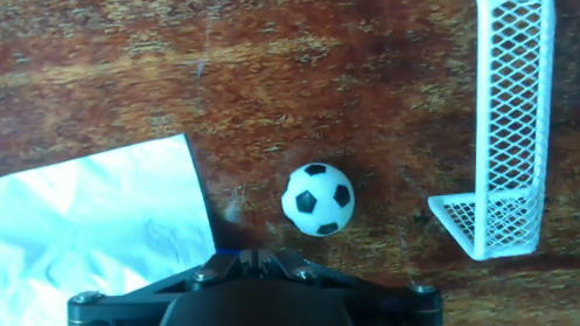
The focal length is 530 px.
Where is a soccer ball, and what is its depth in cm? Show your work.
Location: (320, 195)
Endpoints: (292, 172), (344, 224)
Size in the image = sqrt((344 - 292)^2 + (224 - 172)^2) = 74 px
Physical size ≈ 3.5 cm
Distance from the camera = focal length * physical size / size in the image = 530 * 3.5 / 74 = 25.1 cm
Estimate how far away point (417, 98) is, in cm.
26.9
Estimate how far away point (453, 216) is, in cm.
26.9
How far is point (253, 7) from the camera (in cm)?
25.5
